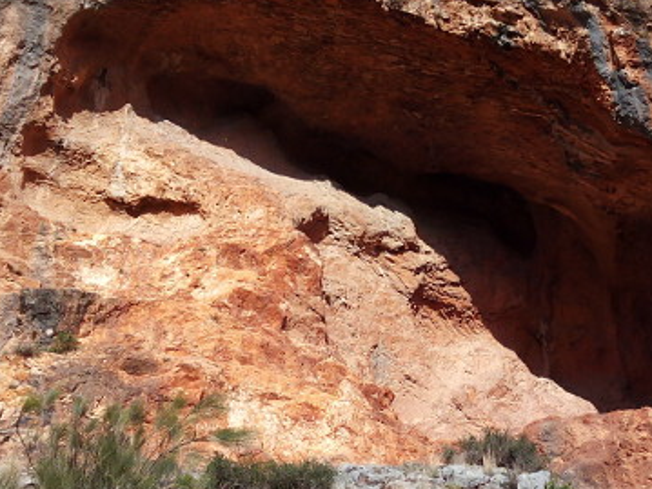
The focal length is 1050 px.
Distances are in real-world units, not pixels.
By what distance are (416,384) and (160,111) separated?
7.19m

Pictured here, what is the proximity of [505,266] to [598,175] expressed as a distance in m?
3.30

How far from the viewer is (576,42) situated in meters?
18.6

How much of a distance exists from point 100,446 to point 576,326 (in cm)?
1491

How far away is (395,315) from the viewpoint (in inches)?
806

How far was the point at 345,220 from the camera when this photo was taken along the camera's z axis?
815 inches

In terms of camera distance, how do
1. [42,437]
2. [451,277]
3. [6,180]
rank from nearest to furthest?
[42,437] < [6,180] < [451,277]

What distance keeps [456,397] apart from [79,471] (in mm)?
11155

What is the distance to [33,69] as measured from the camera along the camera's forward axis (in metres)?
18.7

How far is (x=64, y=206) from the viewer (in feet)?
61.5

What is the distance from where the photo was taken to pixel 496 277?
73.9 feet

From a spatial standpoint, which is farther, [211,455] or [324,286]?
[324,286]

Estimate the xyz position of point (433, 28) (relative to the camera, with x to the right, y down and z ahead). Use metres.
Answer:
(1.91, -3.80, 18.68)

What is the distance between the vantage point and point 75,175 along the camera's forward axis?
19.0 metres

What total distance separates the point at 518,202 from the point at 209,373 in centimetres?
1022

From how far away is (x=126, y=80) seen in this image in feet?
66.8

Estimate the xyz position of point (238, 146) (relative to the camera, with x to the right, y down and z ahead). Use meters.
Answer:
(-1.69, -1.92, 21.21)

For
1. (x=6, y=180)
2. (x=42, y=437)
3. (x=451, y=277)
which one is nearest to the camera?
(x=42, y=437)

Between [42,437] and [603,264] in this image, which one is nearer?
[42,437]

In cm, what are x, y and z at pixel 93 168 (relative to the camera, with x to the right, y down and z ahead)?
(-406, -132, 1914)

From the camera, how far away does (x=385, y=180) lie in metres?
23.0

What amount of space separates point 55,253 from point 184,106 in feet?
15.3
